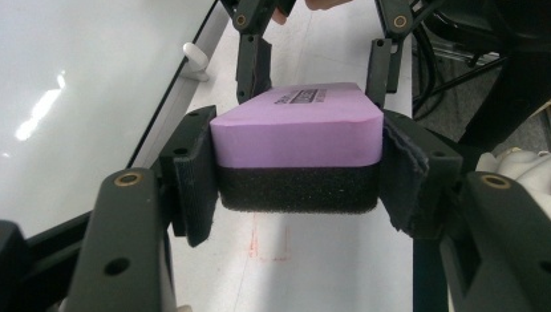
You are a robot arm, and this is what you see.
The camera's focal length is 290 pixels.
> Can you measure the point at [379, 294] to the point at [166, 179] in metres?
0.16 metres
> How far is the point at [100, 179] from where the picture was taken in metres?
0.17 metres
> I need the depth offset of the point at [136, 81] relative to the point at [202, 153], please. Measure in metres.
0.11 metres
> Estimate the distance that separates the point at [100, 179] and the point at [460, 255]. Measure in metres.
0.18 metres
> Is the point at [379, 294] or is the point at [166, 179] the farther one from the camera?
The point at [379, 294]
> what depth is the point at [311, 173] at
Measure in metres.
0.09 metres
